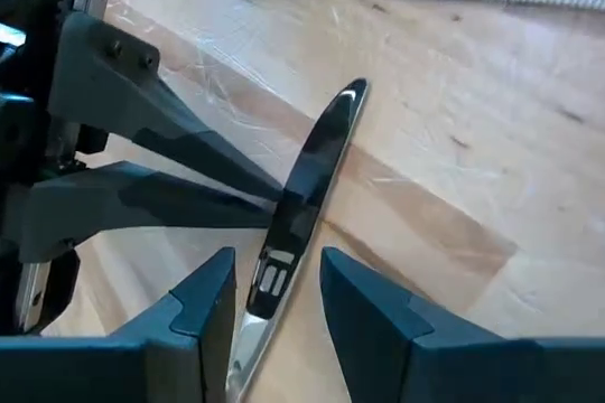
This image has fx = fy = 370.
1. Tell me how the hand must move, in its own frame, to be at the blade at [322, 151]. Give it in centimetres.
right by 1.0 cm; up by 3.2 cm; forward by 0.8 cm
